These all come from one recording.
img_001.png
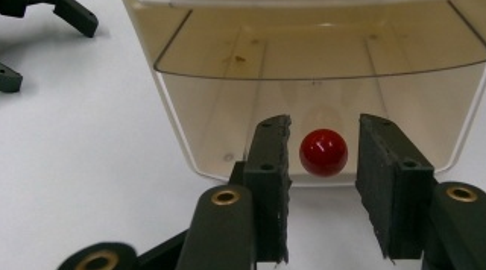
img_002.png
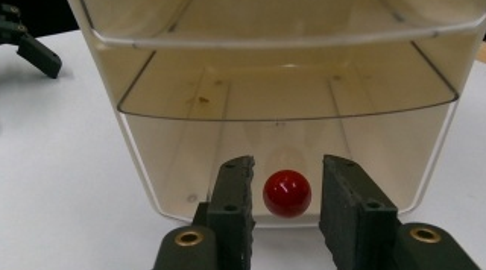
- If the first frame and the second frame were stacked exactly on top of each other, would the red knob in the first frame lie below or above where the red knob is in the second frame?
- above
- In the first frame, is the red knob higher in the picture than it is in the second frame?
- yes
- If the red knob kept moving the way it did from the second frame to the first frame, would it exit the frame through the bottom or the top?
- the top
